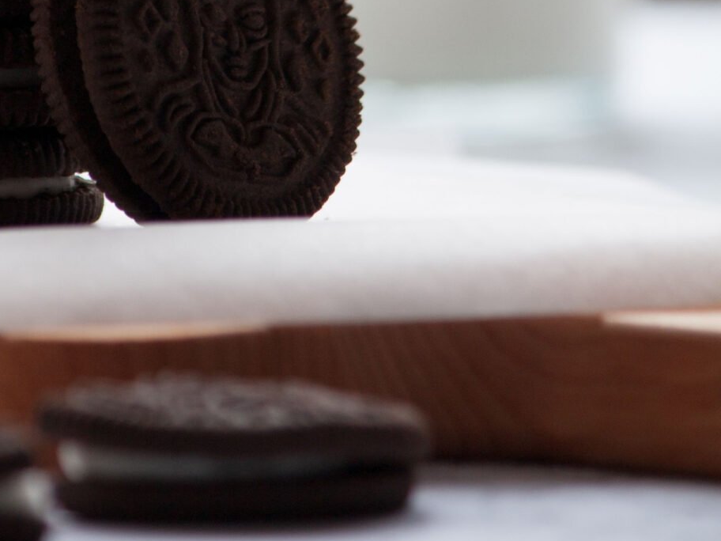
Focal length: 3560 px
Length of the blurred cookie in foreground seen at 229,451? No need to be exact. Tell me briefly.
Around 4 cm long.
